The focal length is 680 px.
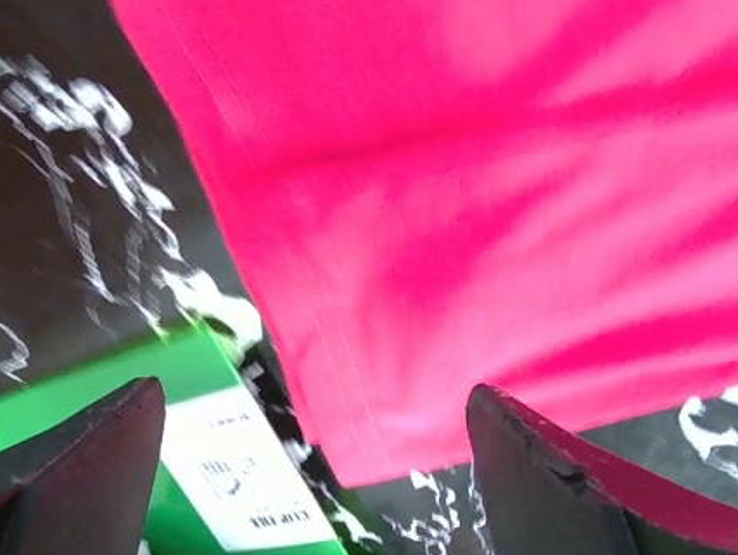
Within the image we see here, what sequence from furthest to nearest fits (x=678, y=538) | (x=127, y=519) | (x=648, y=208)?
(x=648, y=208)
(x=127, y=519)
(x=678, y=538)

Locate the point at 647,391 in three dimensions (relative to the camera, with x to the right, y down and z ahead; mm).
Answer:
(87, 36, 216)

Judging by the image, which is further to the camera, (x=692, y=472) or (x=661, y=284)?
(x=692, y=472)

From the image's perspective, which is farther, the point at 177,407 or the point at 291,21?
the point at 177,407

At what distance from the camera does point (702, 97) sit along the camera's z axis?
0.177 meters

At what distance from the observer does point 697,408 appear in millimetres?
222

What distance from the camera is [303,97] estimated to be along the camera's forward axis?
0.637 ft

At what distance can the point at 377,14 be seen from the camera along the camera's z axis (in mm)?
185

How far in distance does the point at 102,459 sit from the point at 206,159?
0.380ft

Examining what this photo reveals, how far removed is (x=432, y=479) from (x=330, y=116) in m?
0.137

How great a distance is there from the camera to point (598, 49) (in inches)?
7.04

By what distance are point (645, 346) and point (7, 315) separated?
8.80 inches

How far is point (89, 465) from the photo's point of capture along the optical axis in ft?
0.320

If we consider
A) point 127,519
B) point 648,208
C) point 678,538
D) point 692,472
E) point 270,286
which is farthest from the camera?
point 692,472

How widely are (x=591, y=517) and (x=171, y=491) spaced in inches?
8.27

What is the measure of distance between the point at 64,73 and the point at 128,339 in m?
0.094

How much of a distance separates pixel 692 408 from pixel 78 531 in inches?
7.71

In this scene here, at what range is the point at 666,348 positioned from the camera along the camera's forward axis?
0.676 feet

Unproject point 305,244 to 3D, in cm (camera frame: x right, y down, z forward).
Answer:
(-1.9, -1.0, 20.3)

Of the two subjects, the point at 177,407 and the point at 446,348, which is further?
the point at 177,407

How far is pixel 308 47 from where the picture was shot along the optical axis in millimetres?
190

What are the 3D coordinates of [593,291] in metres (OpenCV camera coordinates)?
(0.065, 0.004, 0.200)

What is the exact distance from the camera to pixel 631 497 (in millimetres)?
85
